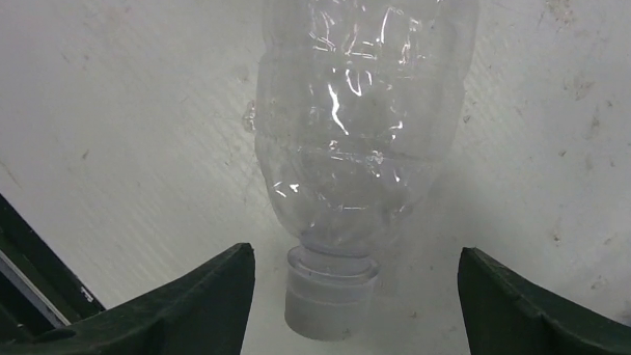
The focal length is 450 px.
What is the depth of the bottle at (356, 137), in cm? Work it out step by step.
True span ~ 7.8 cm
Opposite edges: (253, 123), (448, 150)
Apparent span = sqrt((448 - 253)**2 + (150 - 123)**2) = 197 px
Distance = focal length * true span / apparent span = 450 * 7.8 / 197 = 17.8 cm
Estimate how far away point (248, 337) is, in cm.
19.7
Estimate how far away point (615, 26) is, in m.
0.165
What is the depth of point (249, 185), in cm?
18.4
